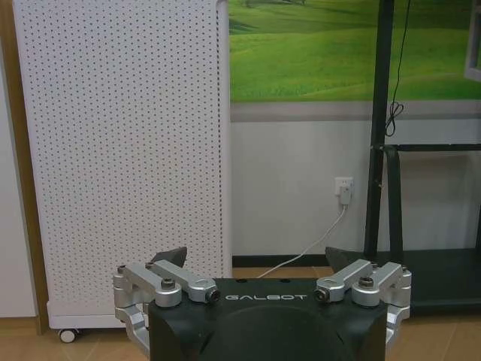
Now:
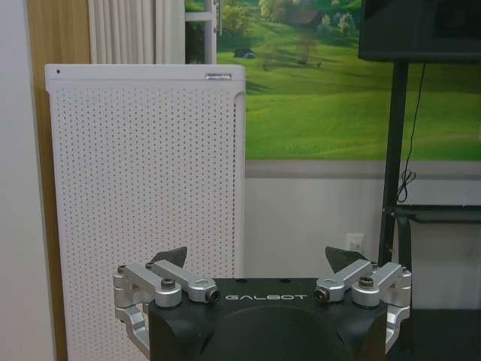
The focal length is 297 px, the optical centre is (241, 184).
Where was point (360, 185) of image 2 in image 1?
[348, 127]
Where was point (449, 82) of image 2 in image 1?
[434, 17]
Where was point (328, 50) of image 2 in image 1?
out of view
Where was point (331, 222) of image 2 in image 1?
[320, 167]
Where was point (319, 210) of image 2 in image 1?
[307, 154]
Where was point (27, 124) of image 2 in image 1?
out of view
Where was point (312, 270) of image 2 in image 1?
[302, 216]
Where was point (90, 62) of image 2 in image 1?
out of view
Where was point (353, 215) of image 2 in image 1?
[342, 158]
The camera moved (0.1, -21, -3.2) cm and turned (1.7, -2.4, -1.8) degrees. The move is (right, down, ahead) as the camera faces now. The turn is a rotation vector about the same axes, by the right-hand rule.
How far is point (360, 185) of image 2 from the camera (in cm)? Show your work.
Match in image 1: (348, 127)
Lens distortion: small
With the camera's turn undone = (348, 127) rotated by (-1.7, 2.4, 1.8) degrees = (363, 139)
Disparity in y = 139 - 185 = -46 px
Pixels from centre = 139 - 184 = -45 px
Depth = (focal length × move down - pixels from centre × move ahead) / disparity = (297 × (-21) - (-45) × (-3.2)) / (-46) = (-6237 - 144) / (-46) = -6381 / (-46) = 138.7 cm
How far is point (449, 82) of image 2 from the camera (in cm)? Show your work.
Match in image 1: (434, 17)
Lens distortion: small
With the camera's turn undone = (434, 17) rotated by (-1.7, 2.4, 1.8) degrees = (454, 30)
Disparity in y = 30 - 82 = -52 px
Pixels from centre = 30 - 184 = -154 px
Depth = (focal length × move down - pixels from centre × move ahead) / disparity = (297 × (-21) - (-154) × (-3.2)) / (-52) = (-6237 - 492.8) / (-52) = -6729.8 / (-52) = 129.4 cm
